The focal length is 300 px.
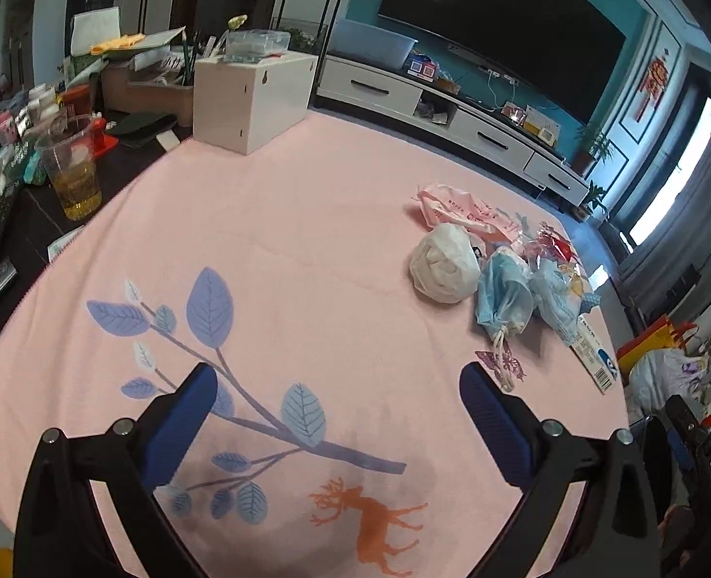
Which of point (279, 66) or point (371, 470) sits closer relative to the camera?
point (371, 470)

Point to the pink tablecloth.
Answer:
[300,222]

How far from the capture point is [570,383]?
25.9 cm

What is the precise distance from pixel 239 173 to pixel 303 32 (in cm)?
191.7

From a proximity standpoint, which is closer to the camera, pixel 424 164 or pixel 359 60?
pixel 424 164

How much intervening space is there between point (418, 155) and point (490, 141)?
153.7cm

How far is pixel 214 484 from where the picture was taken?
12.9 cm

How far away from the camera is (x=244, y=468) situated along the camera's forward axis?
5.57 inches

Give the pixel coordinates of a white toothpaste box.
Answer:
[591, 352]

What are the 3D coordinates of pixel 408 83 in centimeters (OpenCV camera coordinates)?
(33.2, -120.0, 142.7)

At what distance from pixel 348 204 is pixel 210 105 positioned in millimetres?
221

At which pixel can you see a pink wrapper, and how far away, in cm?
(455, 208), 33.3 cm

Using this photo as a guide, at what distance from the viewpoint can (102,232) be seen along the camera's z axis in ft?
0.65

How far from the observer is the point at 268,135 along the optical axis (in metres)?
0.36

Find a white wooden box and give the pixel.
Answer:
(251, 100)

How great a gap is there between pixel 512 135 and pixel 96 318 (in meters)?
2.09

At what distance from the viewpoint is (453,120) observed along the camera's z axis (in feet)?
5.13

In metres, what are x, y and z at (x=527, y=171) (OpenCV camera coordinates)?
(1.197, -0.790, 1.689)

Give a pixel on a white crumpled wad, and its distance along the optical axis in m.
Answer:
[443,263], 0.234 m

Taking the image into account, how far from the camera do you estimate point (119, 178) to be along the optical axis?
0.25 meters

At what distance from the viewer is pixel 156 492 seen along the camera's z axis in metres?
0.11

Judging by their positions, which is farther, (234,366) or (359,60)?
(359,60)
